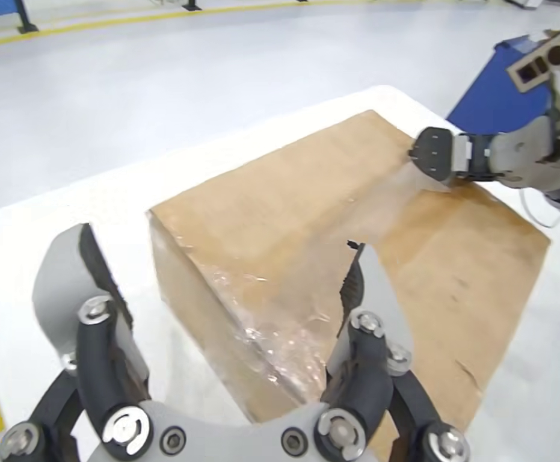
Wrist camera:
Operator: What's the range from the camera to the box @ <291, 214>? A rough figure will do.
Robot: 9 inches
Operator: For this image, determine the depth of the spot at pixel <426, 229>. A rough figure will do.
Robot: 11 inches
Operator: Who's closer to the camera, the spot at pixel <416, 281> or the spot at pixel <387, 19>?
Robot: The spot at pixel <416, 281>
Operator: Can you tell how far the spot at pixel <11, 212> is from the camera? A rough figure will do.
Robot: 13 inches
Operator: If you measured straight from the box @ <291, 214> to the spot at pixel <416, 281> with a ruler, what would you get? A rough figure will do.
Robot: 4 inches
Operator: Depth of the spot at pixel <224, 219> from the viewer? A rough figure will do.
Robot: 8 inches
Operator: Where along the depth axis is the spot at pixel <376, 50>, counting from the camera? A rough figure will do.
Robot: 116 inches
